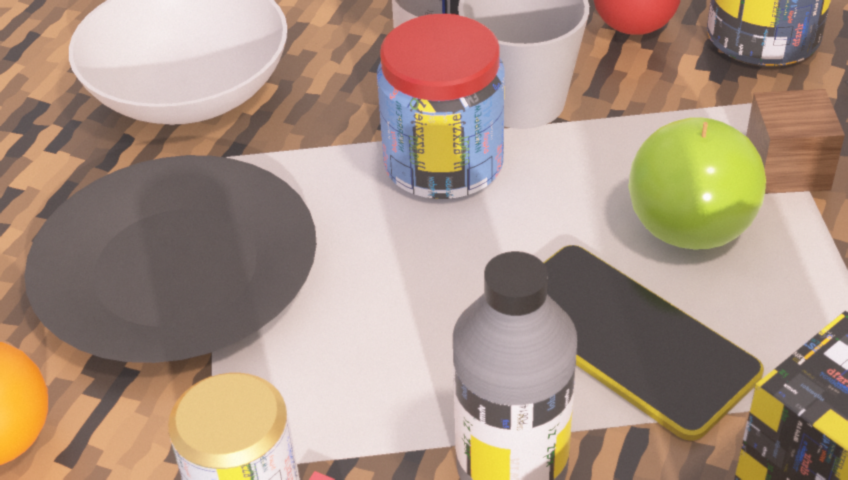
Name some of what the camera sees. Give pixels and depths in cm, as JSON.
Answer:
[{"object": "phone", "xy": [649, 346], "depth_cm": 76.2}, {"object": "plate", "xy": [170, 258], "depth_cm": 83.4}]

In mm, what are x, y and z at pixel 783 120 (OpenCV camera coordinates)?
(231, -77, 841)

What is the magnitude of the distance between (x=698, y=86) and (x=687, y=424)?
1.027 ft

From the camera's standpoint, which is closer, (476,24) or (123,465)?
(123,465)

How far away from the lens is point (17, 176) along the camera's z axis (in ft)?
2.960

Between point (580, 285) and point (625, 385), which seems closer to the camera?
point (625, 385)

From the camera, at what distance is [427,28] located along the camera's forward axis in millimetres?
839

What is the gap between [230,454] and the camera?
56.5 cm

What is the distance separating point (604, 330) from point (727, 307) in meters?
0.081

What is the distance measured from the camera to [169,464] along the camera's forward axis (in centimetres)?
72.6

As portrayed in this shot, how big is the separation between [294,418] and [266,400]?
0.533 feet

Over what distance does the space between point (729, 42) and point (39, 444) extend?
553mm

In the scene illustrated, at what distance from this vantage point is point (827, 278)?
2.646 ft

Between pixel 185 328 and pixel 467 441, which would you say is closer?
pixel 467 441

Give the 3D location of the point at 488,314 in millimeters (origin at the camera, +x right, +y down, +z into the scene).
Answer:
(31, 35, 622)

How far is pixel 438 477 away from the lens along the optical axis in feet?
2.340

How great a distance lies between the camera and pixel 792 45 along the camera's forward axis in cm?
93.9

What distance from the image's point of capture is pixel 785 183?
2.809 ft
